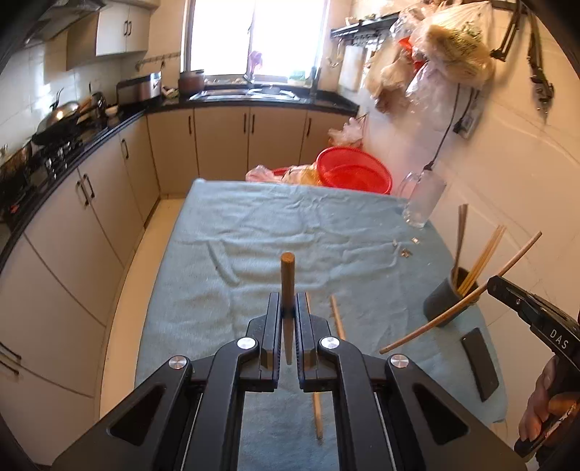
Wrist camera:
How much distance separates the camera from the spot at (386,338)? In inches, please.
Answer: 12.8 in
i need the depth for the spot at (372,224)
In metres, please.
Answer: 0.536 m
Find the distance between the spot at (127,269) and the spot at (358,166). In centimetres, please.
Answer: 142.9 cm
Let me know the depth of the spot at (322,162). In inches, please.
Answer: 36.3 in
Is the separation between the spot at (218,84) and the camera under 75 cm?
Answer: no
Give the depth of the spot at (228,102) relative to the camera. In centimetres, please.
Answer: 116.4 cm
